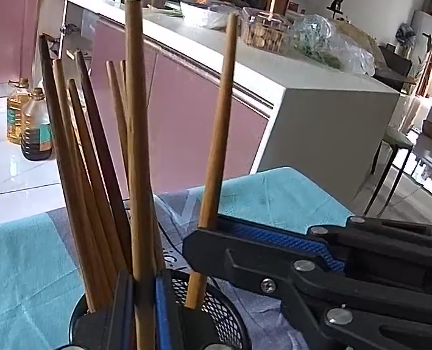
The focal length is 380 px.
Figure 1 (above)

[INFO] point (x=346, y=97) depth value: 32.7 in
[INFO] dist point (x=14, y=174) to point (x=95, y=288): 63.0 in
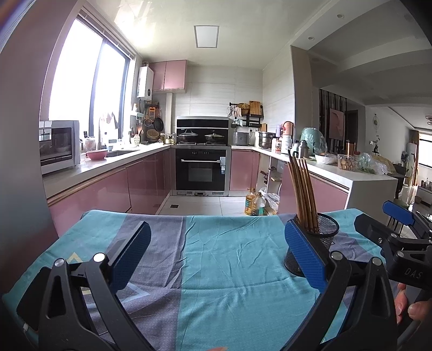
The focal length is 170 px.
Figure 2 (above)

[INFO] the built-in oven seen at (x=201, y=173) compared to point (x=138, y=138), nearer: Point (x=138, y=138)
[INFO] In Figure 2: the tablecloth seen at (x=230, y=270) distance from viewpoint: 10.4 in
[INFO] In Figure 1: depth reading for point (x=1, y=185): 56.4 in
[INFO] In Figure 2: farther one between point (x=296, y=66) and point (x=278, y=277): Point (x=296, y=66)
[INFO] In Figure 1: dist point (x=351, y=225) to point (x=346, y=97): 29.2 in
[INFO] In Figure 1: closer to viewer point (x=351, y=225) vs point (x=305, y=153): Point (x=351, y=225)
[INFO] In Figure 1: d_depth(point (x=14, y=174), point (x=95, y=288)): 53.5 in
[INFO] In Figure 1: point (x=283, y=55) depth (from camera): 37.8 in
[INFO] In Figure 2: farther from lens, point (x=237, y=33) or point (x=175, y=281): Point (x=237, y=33)
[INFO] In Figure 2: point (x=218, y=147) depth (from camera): 95.6 in
